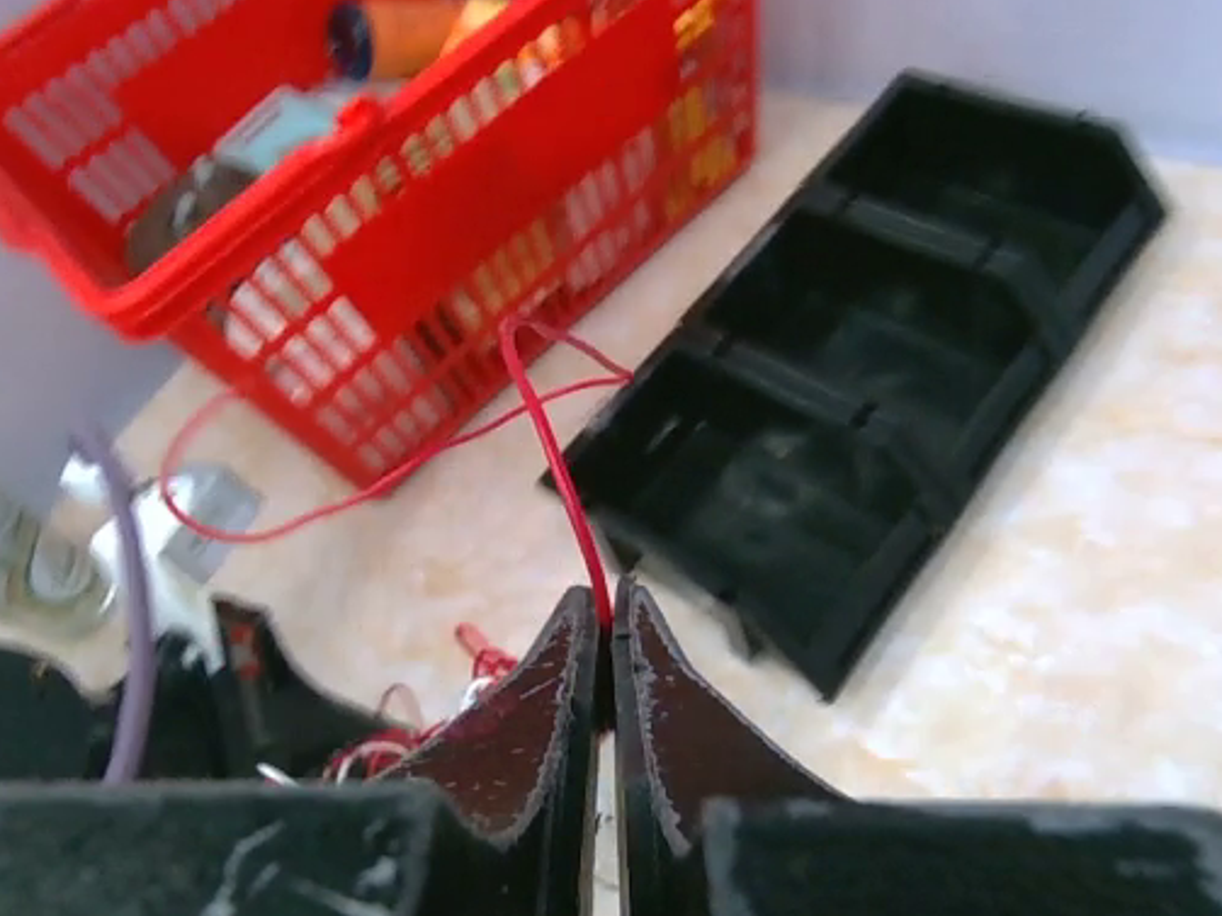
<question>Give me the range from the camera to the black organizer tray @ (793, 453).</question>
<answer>53.9 cm</answer>
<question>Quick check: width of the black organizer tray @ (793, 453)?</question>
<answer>17.9 cm</answer>
